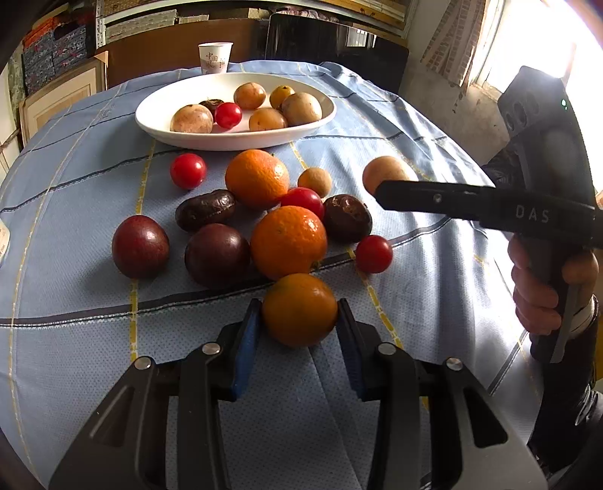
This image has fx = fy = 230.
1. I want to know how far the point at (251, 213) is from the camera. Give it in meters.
0.17m
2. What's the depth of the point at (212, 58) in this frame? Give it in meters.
0.33m
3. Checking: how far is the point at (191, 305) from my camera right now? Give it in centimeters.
13cm
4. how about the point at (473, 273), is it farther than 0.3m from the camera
nope
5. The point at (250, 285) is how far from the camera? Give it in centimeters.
14cm
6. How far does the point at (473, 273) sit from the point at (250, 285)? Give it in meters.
0.21m
